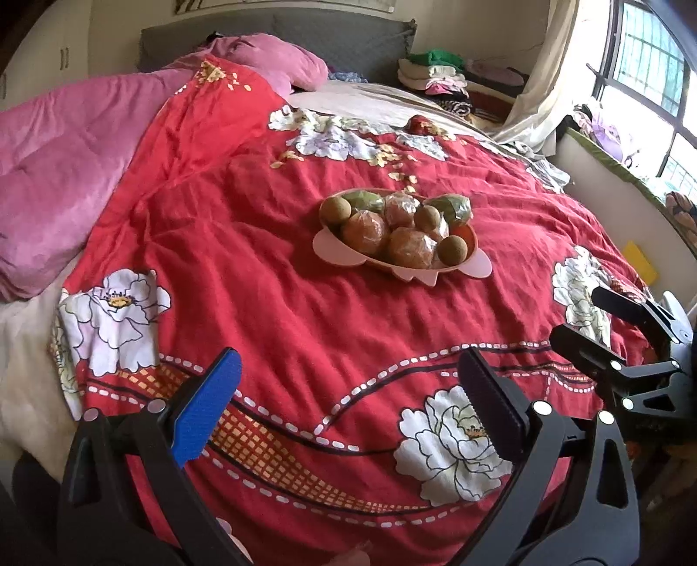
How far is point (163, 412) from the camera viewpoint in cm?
6.0

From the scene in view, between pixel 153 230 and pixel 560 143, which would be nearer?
pixel 153 230

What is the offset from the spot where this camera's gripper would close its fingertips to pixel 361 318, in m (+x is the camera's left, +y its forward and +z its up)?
(-0.009, 0.058, 0.007)

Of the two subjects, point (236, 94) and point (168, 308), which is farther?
point (236, 94)

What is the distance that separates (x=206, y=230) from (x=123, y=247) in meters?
0.106

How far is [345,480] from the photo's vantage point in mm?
114

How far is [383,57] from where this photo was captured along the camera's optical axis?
4.949ft

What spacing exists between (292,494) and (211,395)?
79 mm

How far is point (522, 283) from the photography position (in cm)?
22.8

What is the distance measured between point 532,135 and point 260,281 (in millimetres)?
1954

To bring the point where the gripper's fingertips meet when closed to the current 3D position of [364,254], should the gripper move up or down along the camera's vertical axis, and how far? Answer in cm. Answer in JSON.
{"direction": "up", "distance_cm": 5.5}

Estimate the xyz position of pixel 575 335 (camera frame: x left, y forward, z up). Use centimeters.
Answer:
(-12.8, 10.9, -3.2)

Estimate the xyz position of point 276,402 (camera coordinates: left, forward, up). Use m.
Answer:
(0.040, 0.134, -0.069)

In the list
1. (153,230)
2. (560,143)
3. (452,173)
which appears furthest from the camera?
(560,143)

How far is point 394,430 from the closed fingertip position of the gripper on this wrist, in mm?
59

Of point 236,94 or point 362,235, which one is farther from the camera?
point 236,94

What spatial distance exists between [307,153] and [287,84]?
2.082ft

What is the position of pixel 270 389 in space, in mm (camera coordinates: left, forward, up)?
(44, 138, -62)

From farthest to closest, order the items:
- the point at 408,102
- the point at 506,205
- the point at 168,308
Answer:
the point at 408,102, the point at 506,205, the point at 168,308

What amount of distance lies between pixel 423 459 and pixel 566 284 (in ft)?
0.853

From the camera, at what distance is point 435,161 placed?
383 mm

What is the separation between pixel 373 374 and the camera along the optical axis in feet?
0.533

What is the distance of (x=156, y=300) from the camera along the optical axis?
160 mm

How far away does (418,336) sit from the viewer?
18.8cm

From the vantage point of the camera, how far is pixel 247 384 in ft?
0.445

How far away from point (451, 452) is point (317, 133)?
0.497 m

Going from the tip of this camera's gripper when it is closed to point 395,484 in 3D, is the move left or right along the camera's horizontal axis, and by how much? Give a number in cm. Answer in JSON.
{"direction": "right", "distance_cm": 2.6}
